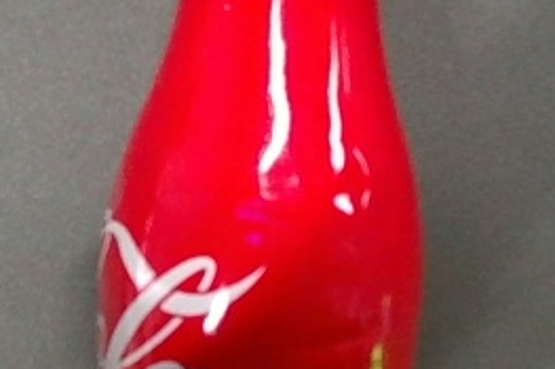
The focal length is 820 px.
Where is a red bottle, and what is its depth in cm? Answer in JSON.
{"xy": [269, 171], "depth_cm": 10.3}
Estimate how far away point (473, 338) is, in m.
0.161
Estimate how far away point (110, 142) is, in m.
0.150
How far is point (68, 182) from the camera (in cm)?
15.1
